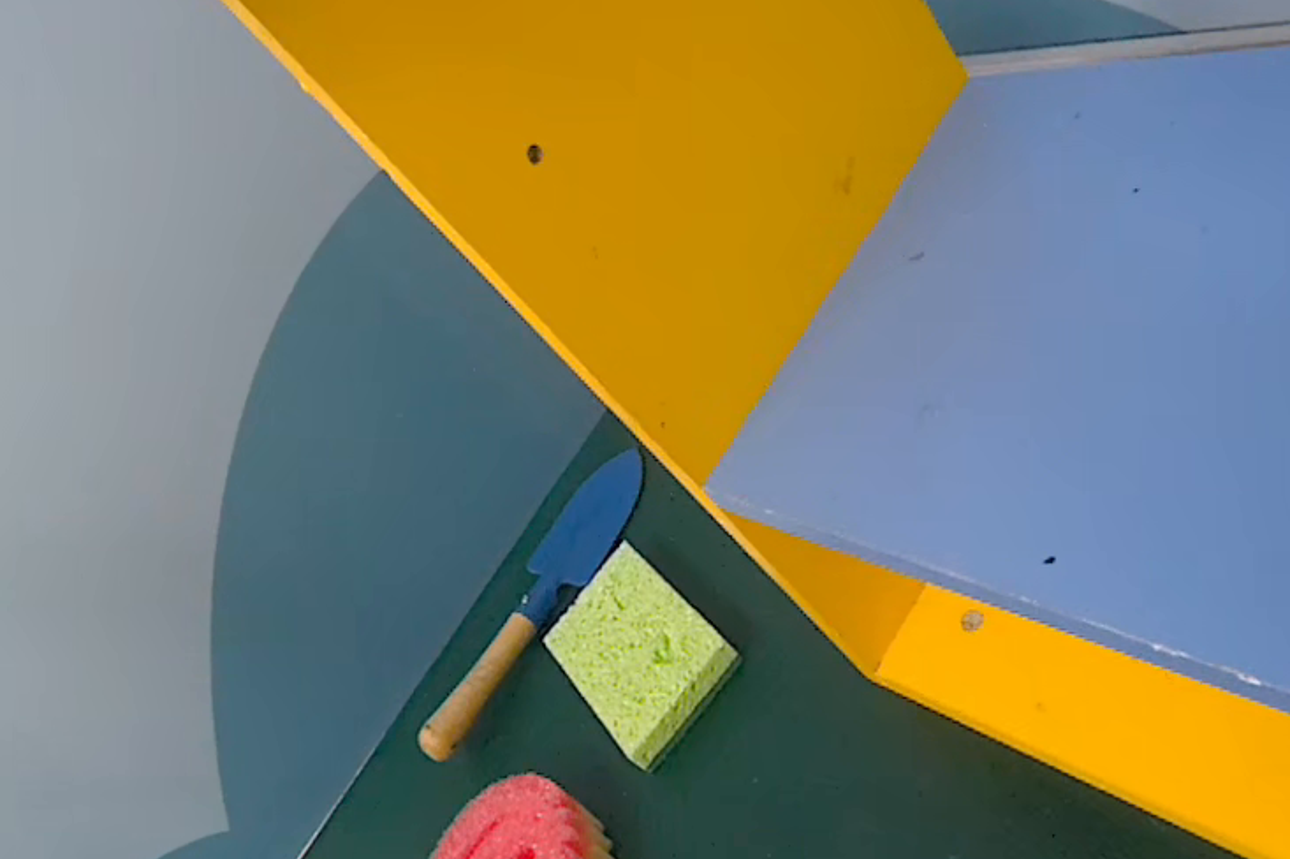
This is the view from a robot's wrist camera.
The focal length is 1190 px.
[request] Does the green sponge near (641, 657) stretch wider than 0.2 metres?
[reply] nope
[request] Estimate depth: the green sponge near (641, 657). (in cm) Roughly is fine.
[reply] approximately 61 centimetres
